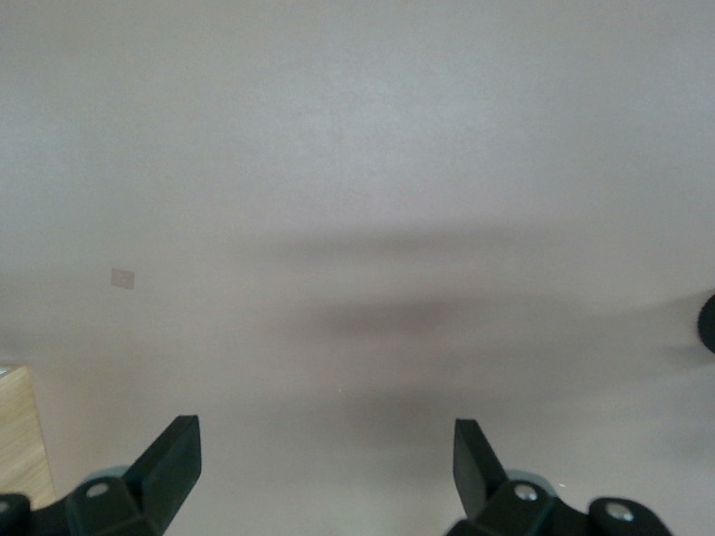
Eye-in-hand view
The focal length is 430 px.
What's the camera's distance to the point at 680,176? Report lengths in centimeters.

Relative to the camera, the point at 680,176 sits at a depth of 46.8 cm.

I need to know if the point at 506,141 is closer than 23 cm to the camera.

No

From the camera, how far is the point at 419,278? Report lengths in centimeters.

The z-distance from the camera to the point at 419,278 is 50.6 cm.

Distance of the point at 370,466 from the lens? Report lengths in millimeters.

Along the camera's viewing axis, the point at 370,466 is 565 mm out.

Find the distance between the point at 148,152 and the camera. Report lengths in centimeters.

In camera coordinates, the point at 148,152 has a depth of 49.0 cm.

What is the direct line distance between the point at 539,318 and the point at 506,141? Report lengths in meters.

In the real scene, the point at 539,318 and the point at 506,141 are separated by 0.209 m, point to point.

